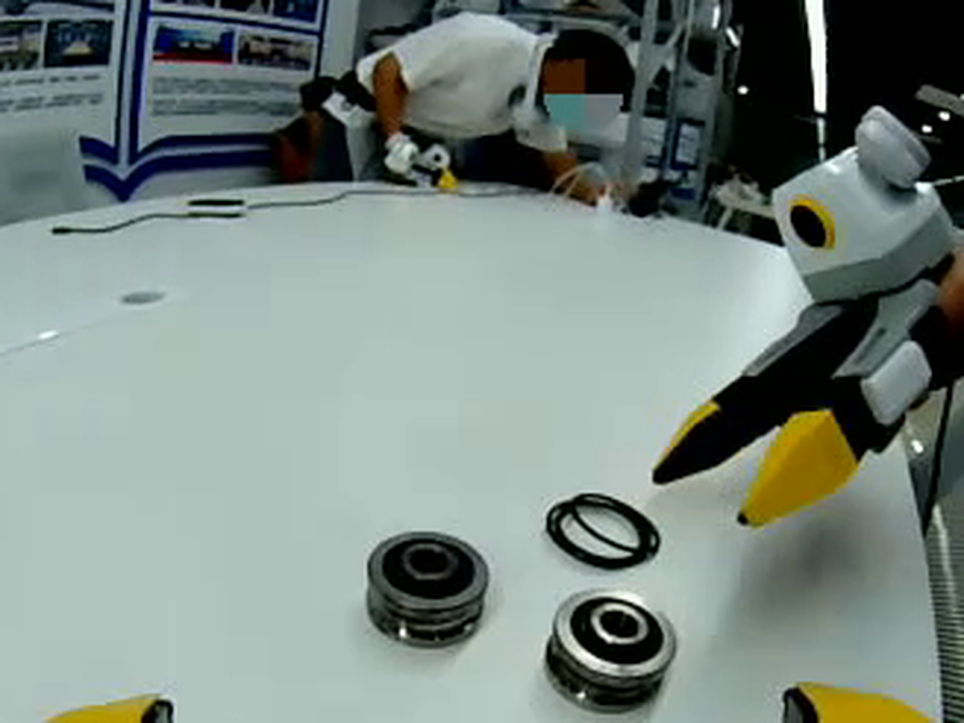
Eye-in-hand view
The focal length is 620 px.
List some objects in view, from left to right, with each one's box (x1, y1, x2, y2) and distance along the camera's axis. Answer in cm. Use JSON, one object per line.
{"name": "metal bearing pulley", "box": [367, 532, 488, 647], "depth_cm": 19.8}
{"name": "metal bearing pulley", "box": [547, 591, 676, 711], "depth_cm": 18.1}

